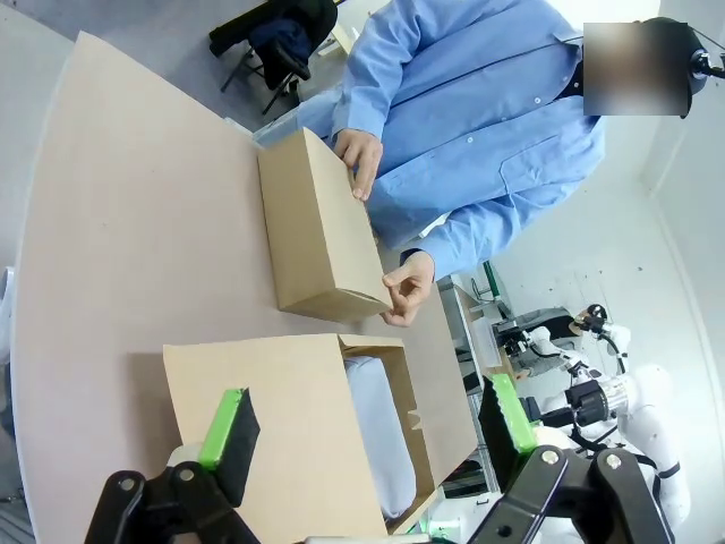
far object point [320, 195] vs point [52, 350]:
Point [320, 195].
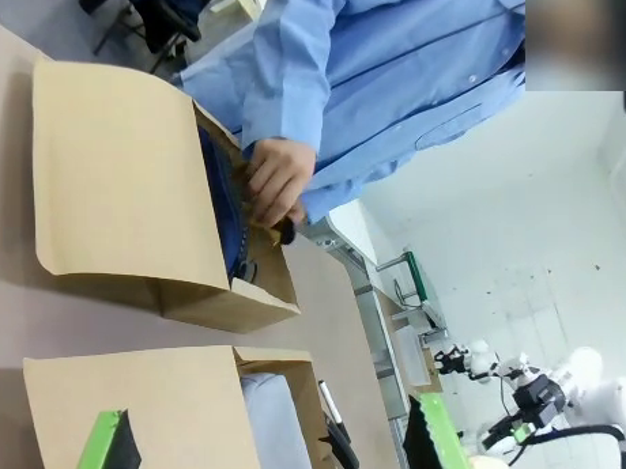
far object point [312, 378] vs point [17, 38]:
Point [312, 378].
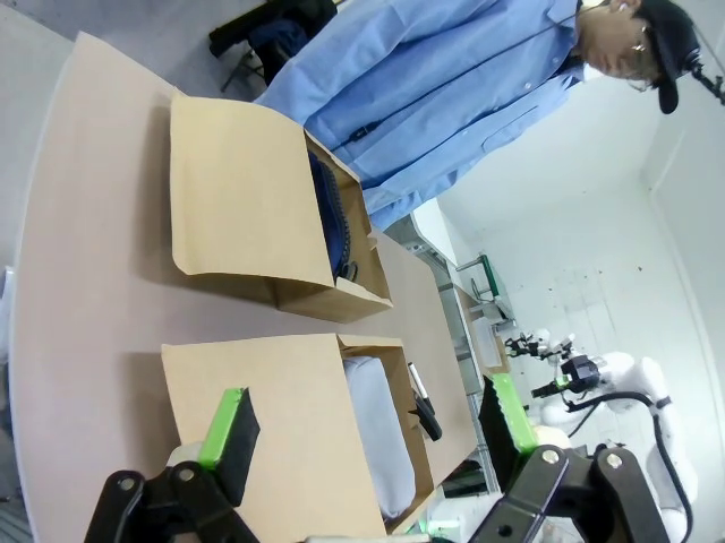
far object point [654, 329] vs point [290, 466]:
Point [654, 329].
